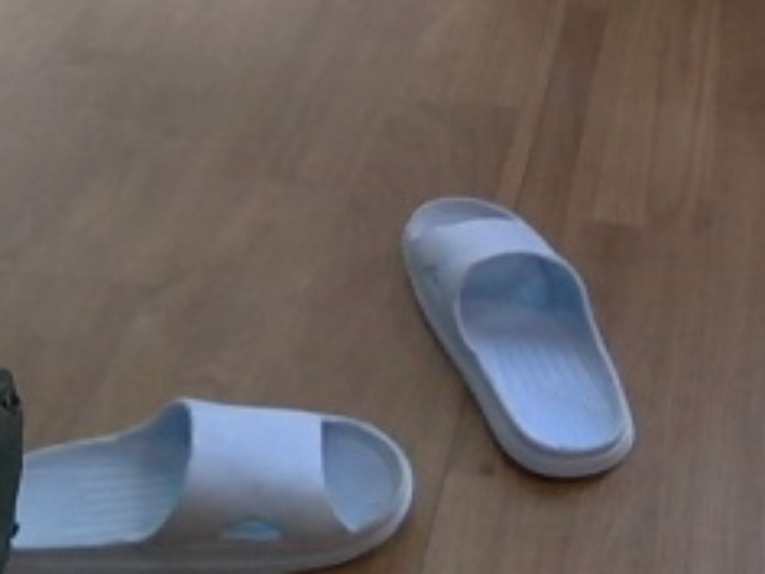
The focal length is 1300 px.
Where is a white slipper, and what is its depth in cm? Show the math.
Location: (504, 303)
Opposite edges: (460, 369), (586, 295)
Apparent size = sqrt((586 - 460)**2 + (369 - 295)**2) = 146 px
Real size ~ 9.4 cm
Distance from the camera = focal length * real size / apparent size = 1300 * 9.4 / 146 = 83.7 cm
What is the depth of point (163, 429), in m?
0.74
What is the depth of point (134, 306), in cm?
85.7
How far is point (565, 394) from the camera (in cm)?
76.9
